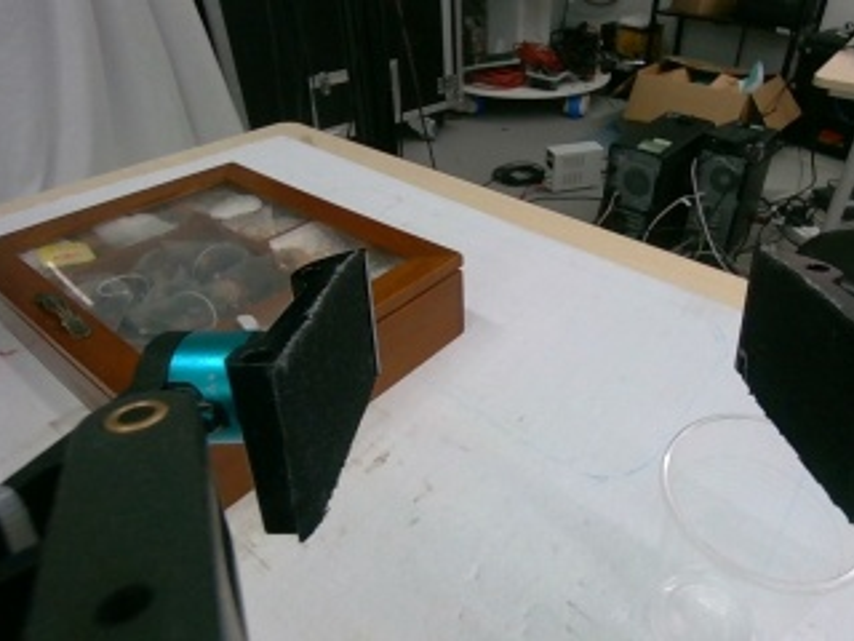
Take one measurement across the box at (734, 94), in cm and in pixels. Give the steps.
Real size ≈ 64.1 cm
Edges: (635, 89), (792, 98)
Apparent size = √((792 − 635)² + (98 − 89)²) = 157 px
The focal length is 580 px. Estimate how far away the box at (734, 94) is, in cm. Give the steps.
Depth = focal length × real size / apparent size = 580 × 64.1 / 157 = 236.8 cm
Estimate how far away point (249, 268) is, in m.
0.378
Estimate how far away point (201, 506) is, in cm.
5.5
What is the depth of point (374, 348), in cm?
11.2
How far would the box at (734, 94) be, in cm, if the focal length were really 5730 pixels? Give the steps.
Depth = focal length × real size / apparent size = 5730 × 64.1 / 157 = 2339.4 cm
